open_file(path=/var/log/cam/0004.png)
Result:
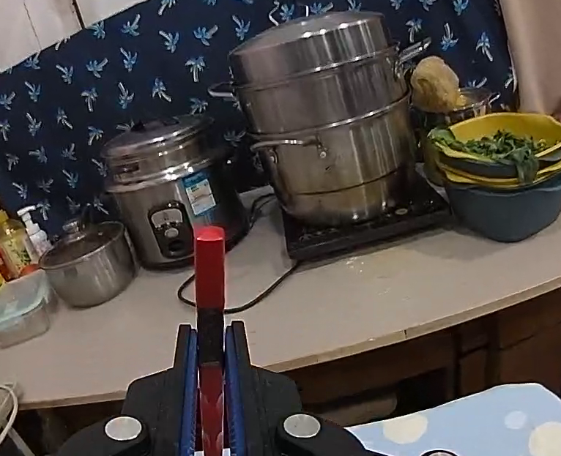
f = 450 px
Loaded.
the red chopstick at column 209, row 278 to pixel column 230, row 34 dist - 949 millimetres
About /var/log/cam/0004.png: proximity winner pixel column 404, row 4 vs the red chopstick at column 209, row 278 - the red chopstick at column 209, row 278
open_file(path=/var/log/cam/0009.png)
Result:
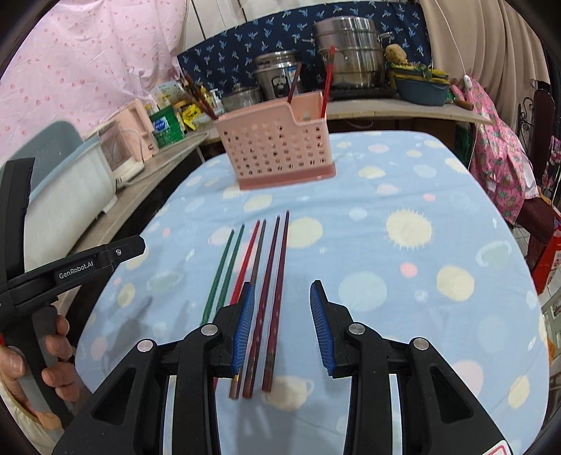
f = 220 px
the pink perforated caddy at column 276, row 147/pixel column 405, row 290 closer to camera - pixel column 405, row 290
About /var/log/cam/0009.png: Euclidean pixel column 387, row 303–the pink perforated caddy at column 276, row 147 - 282 millimetres
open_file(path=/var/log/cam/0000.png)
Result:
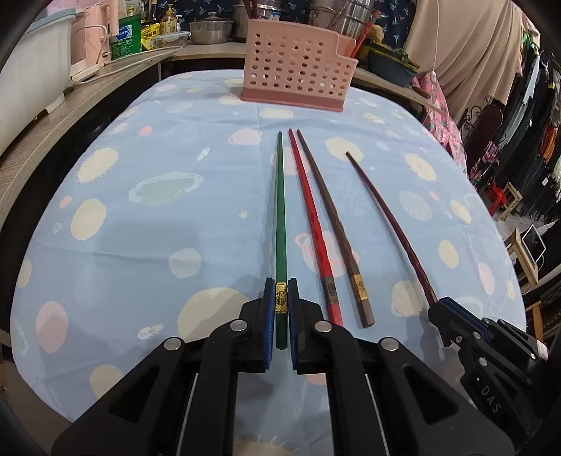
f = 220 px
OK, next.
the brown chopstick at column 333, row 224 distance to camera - 180 millimetres
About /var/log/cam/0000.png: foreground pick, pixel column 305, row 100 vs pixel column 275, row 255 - pixel column 275, row 255
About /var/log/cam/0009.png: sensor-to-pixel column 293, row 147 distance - 335 millimetres
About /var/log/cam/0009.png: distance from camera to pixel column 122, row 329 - 235 millimetres
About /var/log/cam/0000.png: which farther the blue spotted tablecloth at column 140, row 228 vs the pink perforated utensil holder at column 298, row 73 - the pink perforated utensil holder
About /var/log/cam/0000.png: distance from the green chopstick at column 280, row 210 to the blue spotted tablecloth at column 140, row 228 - 118 millimetres
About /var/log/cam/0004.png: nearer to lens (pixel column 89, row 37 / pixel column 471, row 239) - pixel column 471, row 239
